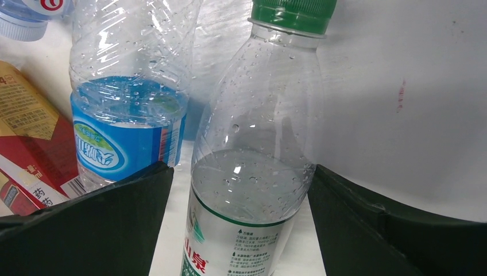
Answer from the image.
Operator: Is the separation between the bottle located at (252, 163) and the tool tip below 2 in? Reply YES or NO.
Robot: YES
